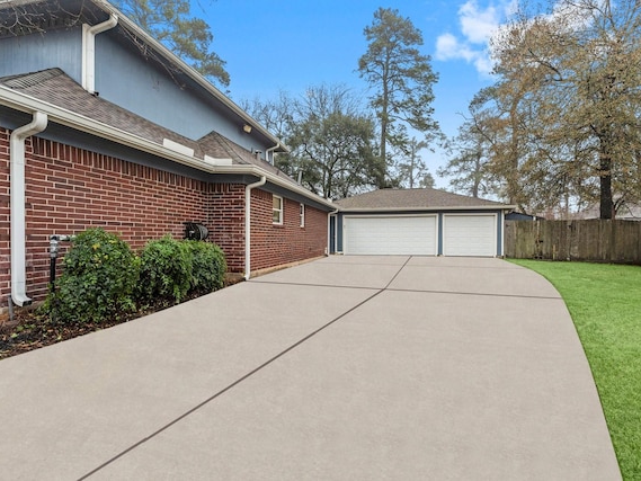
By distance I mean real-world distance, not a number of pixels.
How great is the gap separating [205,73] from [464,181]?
64.6 ft

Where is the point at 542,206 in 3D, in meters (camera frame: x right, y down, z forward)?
(10.66, -1.62, 15.79)

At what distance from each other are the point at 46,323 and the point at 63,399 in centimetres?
204

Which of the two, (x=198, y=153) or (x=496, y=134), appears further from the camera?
(x=496, y=134)

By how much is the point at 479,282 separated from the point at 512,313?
111 inches

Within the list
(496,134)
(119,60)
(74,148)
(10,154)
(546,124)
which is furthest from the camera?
(496,134)

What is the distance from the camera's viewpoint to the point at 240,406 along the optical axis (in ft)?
7.66

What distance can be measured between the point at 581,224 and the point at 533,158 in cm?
335

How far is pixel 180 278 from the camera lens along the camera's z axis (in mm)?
5368

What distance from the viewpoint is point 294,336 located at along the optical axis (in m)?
3.80

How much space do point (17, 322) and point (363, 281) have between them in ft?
18.7

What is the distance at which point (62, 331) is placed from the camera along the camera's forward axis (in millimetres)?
3864

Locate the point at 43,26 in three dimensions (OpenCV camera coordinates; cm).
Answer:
(-524, -406, 668)

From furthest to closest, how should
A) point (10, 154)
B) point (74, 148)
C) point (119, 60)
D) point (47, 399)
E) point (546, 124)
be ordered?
1. point (546, 124)
2. point (119, 60)
3. point (74, 148)
4. point (10, 154)
5. point (47, 399)

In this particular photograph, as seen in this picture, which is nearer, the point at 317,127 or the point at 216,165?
the point at 216,165

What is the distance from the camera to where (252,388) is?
2595mm

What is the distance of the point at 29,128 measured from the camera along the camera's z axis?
13.2 ft

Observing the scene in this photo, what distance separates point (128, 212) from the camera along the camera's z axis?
5698 mm

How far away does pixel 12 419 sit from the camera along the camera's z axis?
218cm

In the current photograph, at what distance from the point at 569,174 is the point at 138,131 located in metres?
15.5

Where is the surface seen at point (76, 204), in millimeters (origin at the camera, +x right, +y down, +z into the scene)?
(-3362, -498, 4841)

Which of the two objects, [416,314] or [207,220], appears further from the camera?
[207,220]

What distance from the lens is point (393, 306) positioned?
201 inches
